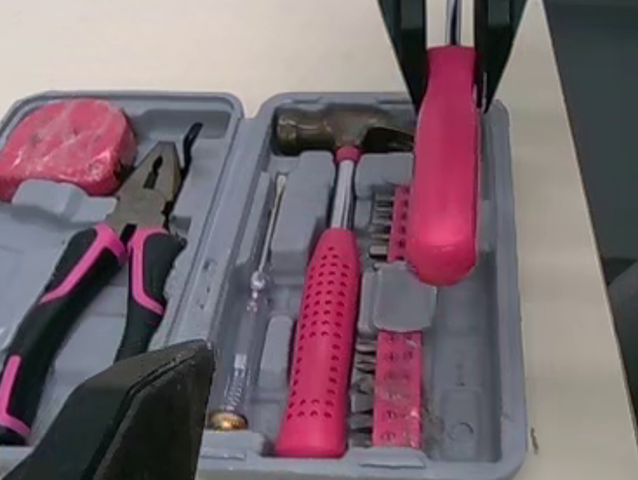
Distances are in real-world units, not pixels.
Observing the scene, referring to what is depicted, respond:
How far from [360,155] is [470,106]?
0.12 metres

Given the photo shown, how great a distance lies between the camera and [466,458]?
221mm

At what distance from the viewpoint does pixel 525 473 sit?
8.75 inches

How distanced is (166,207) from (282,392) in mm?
110

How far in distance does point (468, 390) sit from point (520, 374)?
0.067 ft

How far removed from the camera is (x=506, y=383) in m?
0.23

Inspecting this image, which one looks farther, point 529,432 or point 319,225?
point 319,225

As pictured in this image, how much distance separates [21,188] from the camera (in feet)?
1.09

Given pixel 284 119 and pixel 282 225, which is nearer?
pixel 282 225

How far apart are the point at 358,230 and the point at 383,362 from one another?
0.07 m

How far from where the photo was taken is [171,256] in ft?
0.96

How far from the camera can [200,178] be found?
0.32m

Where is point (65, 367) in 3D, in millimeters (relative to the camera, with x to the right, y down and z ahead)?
(-95, 49, 266)

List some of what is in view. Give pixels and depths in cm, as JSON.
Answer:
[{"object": "pink tape measure", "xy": [58, 145], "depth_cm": 34.5}, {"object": "pink-handled screwdriver", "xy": [445, 166], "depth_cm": 17.3}, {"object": "hammer", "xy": [322, 338], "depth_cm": 25.0}, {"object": "pink-handled pliers", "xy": [98, 286], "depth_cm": 29.3}]

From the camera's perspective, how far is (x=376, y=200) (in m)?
0.30

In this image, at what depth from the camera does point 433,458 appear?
0.730 feet

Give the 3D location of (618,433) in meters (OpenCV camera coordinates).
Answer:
(0.106, 0.069, 0.228)

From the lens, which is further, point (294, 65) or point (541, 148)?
point (294, 65)
